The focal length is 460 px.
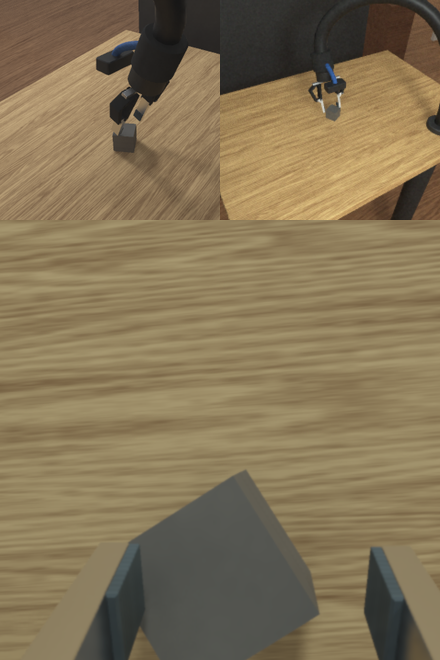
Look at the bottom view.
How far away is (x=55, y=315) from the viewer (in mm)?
155

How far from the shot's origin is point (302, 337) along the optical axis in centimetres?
14.4

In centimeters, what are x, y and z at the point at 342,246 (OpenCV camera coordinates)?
(3.9, -6.2, 14.3)

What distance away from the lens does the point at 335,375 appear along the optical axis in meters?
0.142

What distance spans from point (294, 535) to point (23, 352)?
106 millimetres

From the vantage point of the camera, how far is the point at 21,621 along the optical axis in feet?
0.506

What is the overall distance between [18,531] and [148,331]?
78 mm

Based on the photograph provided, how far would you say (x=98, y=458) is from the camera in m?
0.152

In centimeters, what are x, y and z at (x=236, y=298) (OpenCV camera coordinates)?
(0.5, -4.5, 14.7)

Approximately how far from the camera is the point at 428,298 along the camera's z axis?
0.455 feet

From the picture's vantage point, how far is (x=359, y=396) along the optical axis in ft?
0.462

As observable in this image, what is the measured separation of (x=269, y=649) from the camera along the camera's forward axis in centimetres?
14.3

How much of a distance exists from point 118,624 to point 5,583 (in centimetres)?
8.5

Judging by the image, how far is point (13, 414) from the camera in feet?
0.513

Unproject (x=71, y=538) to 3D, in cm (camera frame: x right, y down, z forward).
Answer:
(-4.8, 3.2, 15.3)

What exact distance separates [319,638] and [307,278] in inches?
4.45
